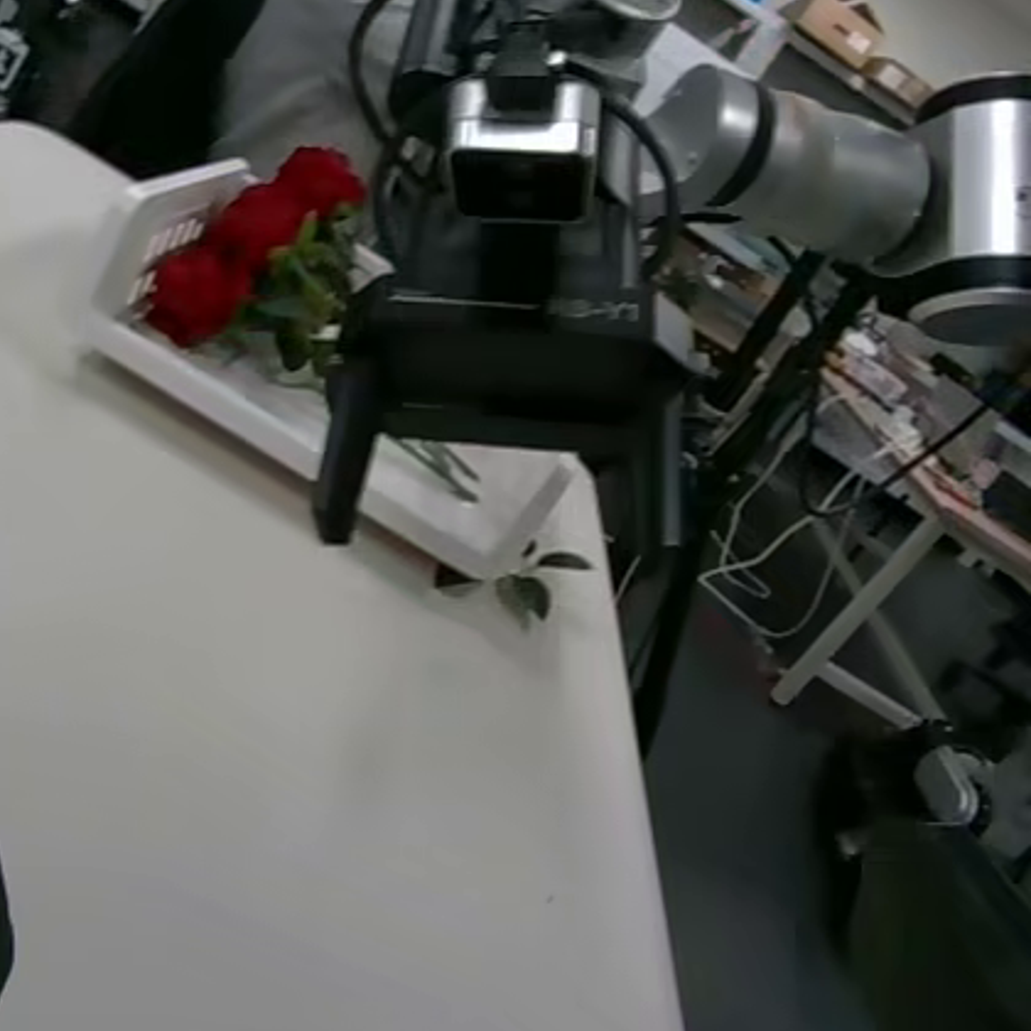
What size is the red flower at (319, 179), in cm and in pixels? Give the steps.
Real size ≈ 6.3 cm
Edge pixels: (294, 152), (344, 206)
Size in pixels = √((344 − 294)² + (206 − 152)²) = 74 px
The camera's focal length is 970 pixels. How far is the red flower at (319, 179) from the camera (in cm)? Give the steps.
Distance = focal length × real size / size in pixels = 970 × 6.3 / 74 = 82.6 cm
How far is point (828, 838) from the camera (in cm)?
233.1
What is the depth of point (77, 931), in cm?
34.0
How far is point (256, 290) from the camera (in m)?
0.77
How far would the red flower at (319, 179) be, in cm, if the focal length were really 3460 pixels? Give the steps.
Distance = focal length × real size / size in pixels = 3460 × 6.3 / 74 = 294.6 cm
